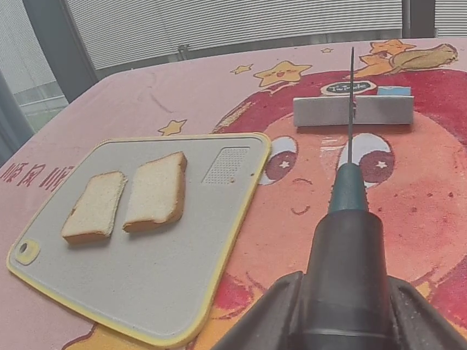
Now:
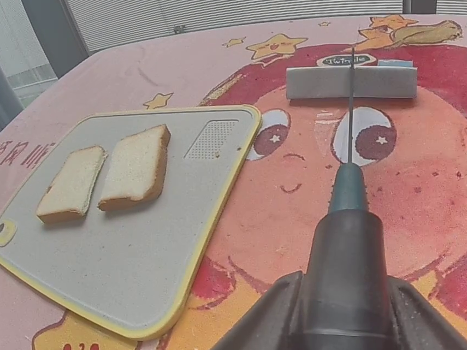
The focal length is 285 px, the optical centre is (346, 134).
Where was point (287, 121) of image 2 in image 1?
[295, 147]
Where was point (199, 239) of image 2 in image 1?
[219, 257]
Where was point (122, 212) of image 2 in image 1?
[145, 233]
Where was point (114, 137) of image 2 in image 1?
[133, 162]
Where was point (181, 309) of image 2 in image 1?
[205, 320]
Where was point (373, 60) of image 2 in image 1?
[374, 87]
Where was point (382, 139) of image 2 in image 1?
[381, 163]
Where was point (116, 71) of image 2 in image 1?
[128, 97]
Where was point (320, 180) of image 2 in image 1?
[327, 202]
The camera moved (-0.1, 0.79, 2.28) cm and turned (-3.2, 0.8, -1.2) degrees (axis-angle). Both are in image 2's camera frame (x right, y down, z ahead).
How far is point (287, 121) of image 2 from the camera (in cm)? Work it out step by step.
Match in image 1: (295, 147)
Lens distortion: small
Without the rotation = (295, 147) rotated by (3.2, -0.8, 1.2) degrees = (291, 130)
Disparity in y = 130 - 121 = 9 px, too small to triangulate
Estimated depth ≈ 24.0 cm
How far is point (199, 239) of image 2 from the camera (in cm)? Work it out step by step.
Match in image 1: (219, 257)
Lens distortion: too large to triangulate
Estimated depth ≈ 15.1 cm
